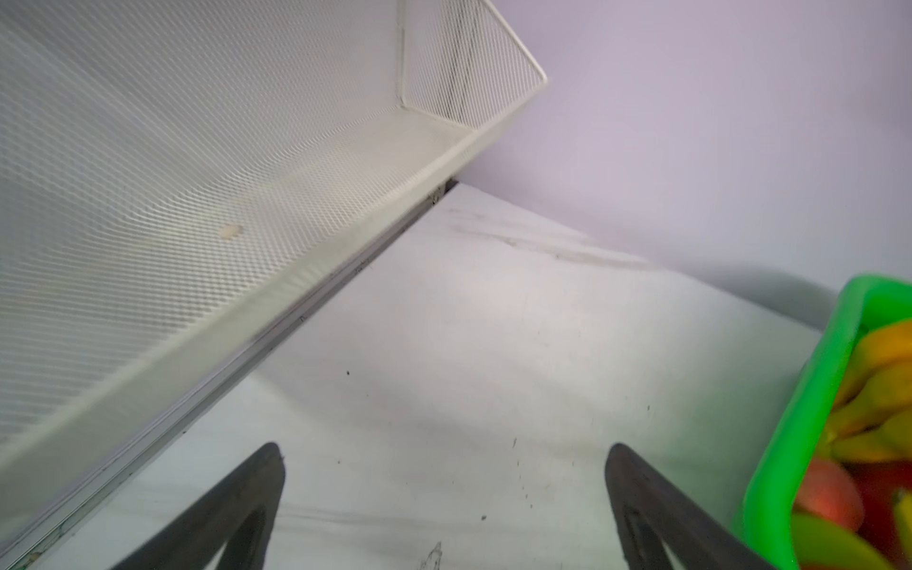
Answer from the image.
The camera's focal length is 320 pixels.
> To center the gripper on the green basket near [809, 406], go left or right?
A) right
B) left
A
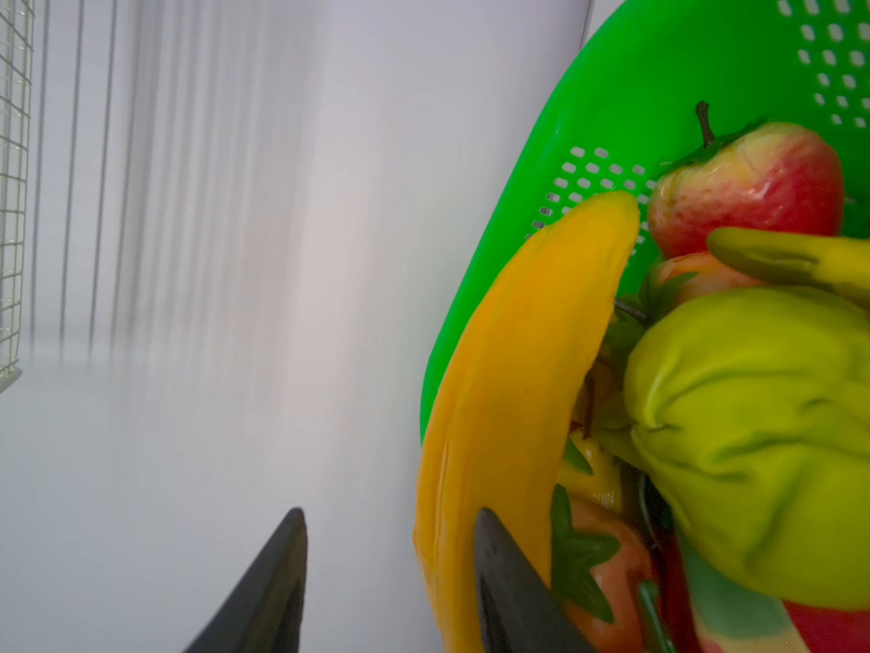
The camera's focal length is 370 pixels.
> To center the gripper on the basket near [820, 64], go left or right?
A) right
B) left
A
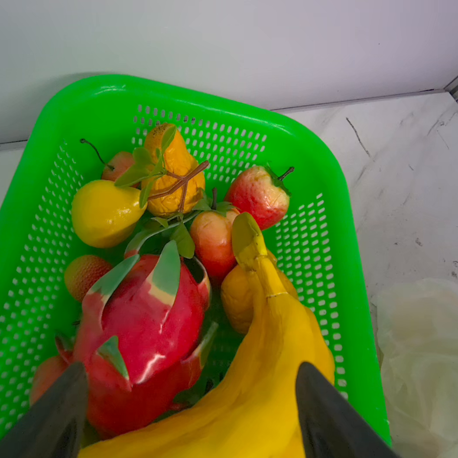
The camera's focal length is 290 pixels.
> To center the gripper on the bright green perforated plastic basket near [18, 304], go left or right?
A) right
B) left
B
